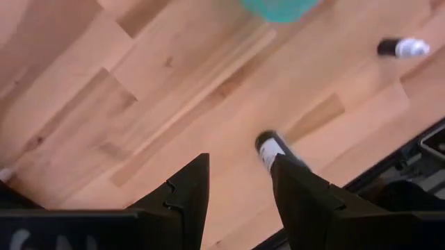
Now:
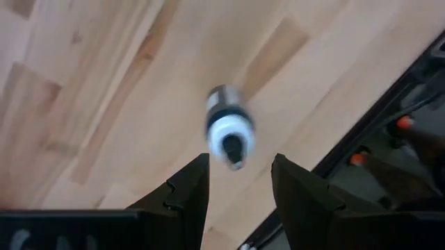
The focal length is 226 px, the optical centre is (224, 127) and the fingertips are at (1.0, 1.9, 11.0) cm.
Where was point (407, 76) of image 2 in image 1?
[397, 153]
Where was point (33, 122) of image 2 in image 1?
[97, 121]
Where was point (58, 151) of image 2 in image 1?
[107, 152]
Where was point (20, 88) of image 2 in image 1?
[98, 91]
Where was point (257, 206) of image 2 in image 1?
[265, 227]
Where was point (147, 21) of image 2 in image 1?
[234, 67]
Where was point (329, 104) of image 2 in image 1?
[342, 161]
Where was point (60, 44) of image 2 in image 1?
[153, 63]
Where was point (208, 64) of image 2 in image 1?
[268, 112]
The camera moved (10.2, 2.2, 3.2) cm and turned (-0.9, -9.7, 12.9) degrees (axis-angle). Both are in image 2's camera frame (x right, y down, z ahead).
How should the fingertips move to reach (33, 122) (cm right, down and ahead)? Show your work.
Same point in image 1: (97, 121)
Lens distortion: small
Without the rotation = (97, 121) rotated by (0.9, 9.7, -12.9) degrees = (144, 140)
Parallax in x = 144 − 33 = 111 px
Pixels from centre = 144 − 224 = -80 px
Depth = (focal length × move right − pixels from centre × move ahead) / parallax = (226 × 10.2 − (-80) × 3.2) / 111 = (2305.2 − (-256)) / 111 = 2561.2 / 111 = 23.1 cm
Right of the camera ≈ -19.8 cm
Down from the camera ≈ -0.5 cm
From the fingertips = (right, down, depth) − fingertips = (-19.8, -0.5, 23.1) − (1.0, 1.9, 11.0) = (-20.8, -2.4, 12.1) cm
Between the fingers? no
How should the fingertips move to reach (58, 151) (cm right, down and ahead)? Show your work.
Same point in image 1: (107, 152)
Lens distortion: small
Without the rotation = (107, 152) rotated by (0.9, 9.7, -12.9) degrees = (159, 167)
Parallax in x = 159 − 58 = 101 px
Pixels from centre = 159 − 224 = -65 px
Depth = (focal length × move right − pixels from centre × move ahead) / parallax = (226 × 10.2 − (-65) × 3.2) / 101 = (2305.2 − (-208)) / 101 = 2513.2 / 101 = 24.9 cm
Right of the camera ≈ -18.6 cm
Down from the camera ≈ 2.7 cm
From the fingertips = (right, down, depth) − fingertips = (-18.6, 2.7, 24.9) − (1.0, 1.9, 11.0) = (-19.6, 0.8, 13.9) cm
Between the fingers? no
